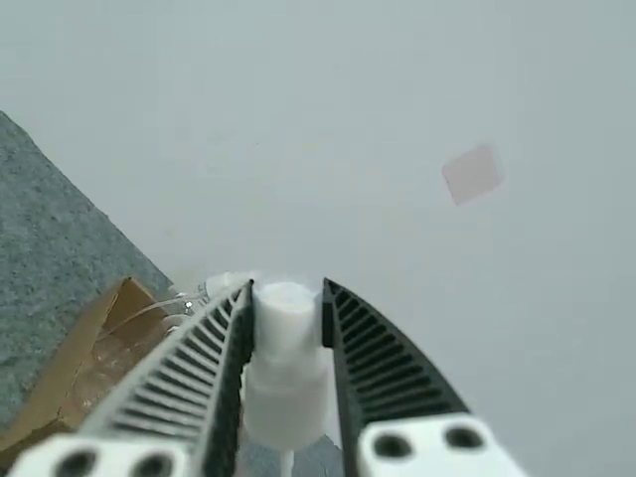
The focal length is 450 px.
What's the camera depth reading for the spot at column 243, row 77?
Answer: around 45.4 cm
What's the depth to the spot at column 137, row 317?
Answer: around 36.4 cm
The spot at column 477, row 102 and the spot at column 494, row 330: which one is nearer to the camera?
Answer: the spot at column 477, row 102
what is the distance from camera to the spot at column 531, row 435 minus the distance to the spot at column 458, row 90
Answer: around 20.1 cm
